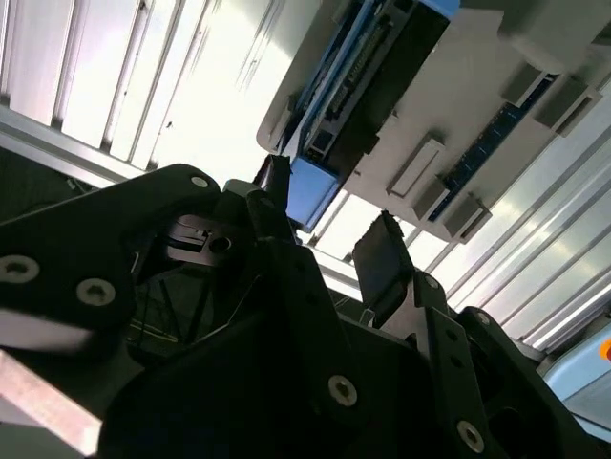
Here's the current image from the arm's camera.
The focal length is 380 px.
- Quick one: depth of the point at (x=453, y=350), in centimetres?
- 8.8 cm or so.
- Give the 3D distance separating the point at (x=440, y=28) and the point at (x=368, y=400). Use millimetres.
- About 124 mm, straight-line.
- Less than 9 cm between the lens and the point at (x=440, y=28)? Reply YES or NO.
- NO
